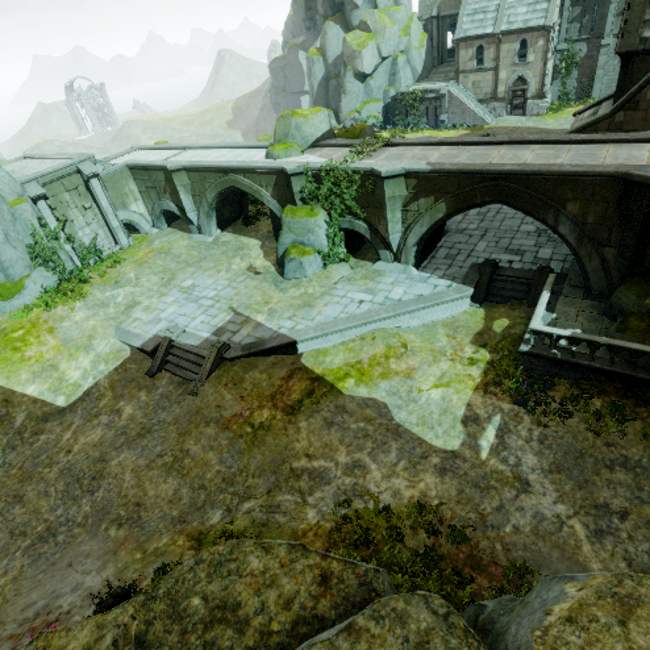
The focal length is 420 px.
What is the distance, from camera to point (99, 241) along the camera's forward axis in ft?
90.7

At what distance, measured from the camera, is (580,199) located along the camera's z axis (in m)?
14.9

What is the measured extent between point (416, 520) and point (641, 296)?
1075 cm

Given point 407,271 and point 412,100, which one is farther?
point 412,100

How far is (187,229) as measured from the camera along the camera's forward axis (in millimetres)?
29828

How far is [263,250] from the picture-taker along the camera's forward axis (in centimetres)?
2520

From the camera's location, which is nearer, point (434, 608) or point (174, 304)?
point (434, 608)

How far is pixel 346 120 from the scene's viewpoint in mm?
47357

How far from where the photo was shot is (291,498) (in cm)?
1377

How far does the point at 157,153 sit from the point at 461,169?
23.0 meters

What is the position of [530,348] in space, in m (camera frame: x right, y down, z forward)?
(7.31, 0.80, 15.02)

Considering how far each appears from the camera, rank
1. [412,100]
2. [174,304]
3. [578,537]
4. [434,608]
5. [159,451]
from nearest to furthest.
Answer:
[434,608]
[578,537]
[159,451]
[174,304]
[412,100]

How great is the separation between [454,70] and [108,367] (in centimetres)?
4653

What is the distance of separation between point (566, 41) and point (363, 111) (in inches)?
800

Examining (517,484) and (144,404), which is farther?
(144,404)

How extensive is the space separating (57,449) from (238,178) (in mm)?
15734

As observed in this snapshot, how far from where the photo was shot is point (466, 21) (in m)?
40.7

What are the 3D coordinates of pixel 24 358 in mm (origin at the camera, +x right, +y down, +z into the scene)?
(-13761, 1517, 19205)

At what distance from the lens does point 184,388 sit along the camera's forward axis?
699 inches

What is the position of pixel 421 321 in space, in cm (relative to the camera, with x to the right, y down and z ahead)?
(428, -16, 1868)

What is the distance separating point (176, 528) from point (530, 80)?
47.0 meters

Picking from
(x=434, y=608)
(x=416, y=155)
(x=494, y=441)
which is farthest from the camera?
(x=416, y=155)

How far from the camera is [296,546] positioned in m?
5.29
